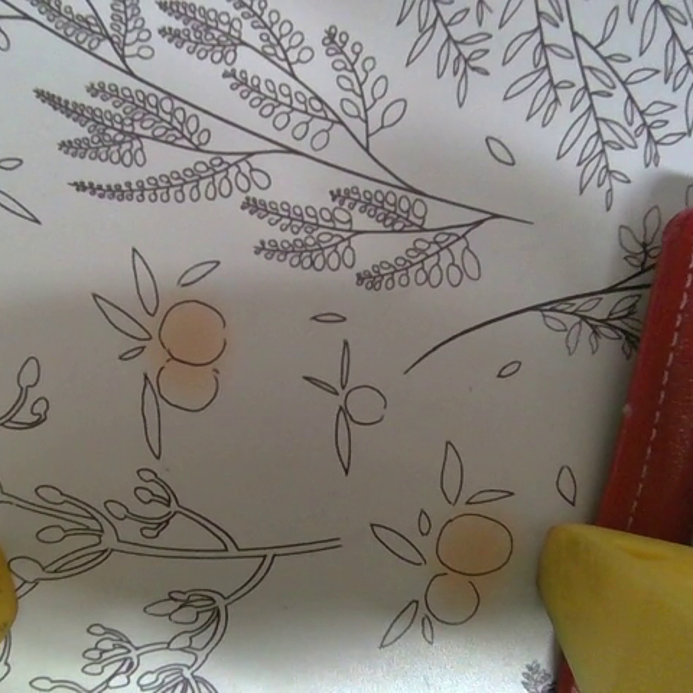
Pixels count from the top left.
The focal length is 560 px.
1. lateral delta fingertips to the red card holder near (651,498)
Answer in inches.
2.3 right
